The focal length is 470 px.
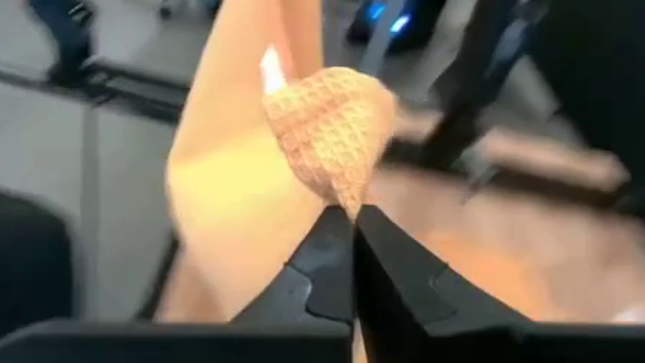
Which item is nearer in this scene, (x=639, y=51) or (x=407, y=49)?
(x=639, y=51)

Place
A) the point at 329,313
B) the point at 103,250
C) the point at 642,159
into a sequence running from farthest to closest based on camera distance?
the point at 642,159 > the point at 103,250 > the point at 329,313

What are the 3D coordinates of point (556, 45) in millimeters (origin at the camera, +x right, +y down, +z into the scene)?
(1392, -812, 2777)

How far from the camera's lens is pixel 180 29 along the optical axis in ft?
7.976

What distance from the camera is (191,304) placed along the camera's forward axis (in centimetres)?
50.4

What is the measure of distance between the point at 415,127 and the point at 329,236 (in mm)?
796

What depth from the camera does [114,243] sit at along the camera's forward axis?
144.5 cm

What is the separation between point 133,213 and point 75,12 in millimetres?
976

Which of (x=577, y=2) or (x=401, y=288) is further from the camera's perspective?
(x=577, y=2)

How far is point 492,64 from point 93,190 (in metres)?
1.379

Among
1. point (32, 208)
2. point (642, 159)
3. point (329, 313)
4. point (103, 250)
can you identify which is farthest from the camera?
point (642, 159)

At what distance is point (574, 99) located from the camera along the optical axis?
254.1cm

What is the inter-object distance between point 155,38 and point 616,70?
2.293 m

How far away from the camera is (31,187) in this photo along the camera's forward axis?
151.7 centimetres

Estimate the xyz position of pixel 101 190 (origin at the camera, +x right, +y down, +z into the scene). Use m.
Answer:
(-0.753, 0.029, 1.579)

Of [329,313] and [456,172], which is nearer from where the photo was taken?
[329,313]

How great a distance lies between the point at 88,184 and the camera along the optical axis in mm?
1586

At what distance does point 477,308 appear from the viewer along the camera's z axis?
0.063m

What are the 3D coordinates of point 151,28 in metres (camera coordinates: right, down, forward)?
(-0.893, -0.798, 2.370)

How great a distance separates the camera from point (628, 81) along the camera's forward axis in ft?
7.233

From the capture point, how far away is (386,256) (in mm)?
79

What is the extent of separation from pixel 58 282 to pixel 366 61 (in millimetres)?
2046

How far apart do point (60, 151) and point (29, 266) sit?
3.824 ft
